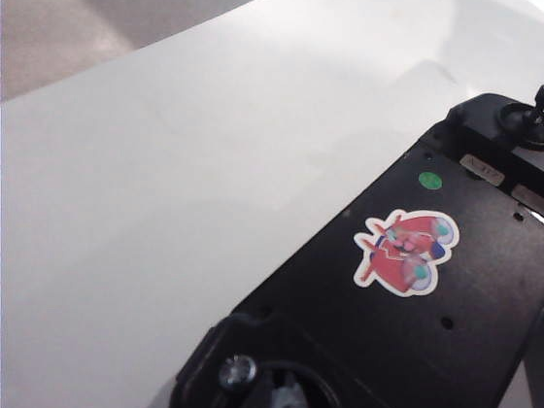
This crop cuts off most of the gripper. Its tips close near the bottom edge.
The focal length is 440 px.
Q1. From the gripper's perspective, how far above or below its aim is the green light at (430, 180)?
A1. 0.1 centimeters up

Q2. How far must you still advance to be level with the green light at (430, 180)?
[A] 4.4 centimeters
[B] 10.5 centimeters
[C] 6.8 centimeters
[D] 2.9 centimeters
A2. [B]

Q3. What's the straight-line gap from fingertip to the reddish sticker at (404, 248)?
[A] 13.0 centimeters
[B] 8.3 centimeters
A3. [B]

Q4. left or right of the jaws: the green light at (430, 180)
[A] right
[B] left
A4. [A]

